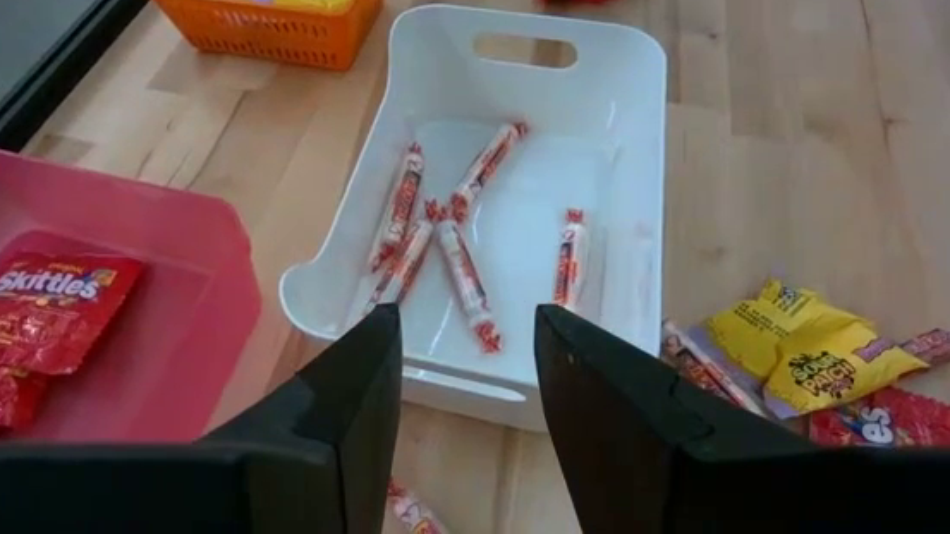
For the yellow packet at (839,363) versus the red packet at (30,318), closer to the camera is the yellow packet.
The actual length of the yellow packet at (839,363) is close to 2 in.
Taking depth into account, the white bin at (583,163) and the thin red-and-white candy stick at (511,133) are 2 in apart.
